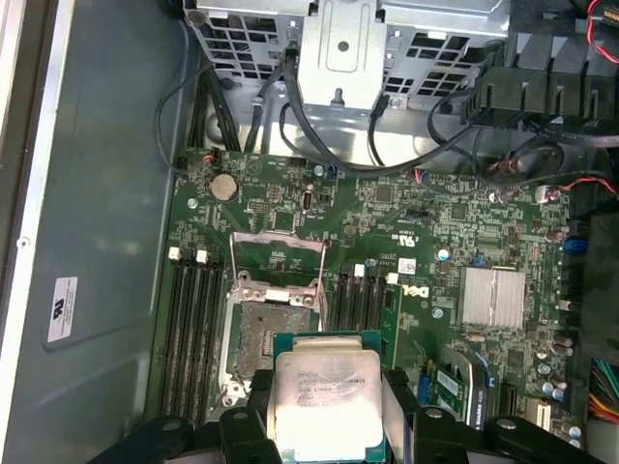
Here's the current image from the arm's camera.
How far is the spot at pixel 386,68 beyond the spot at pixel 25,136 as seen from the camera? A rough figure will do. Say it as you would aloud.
twelve centimetres
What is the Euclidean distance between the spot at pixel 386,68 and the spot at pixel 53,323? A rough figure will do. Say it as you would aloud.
twenty-five centimetres
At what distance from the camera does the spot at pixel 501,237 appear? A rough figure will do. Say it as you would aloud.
twenty-nine centimetres
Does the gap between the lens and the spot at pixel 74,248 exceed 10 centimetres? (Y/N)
Y
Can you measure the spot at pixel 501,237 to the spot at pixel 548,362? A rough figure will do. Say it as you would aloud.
ten centimetres
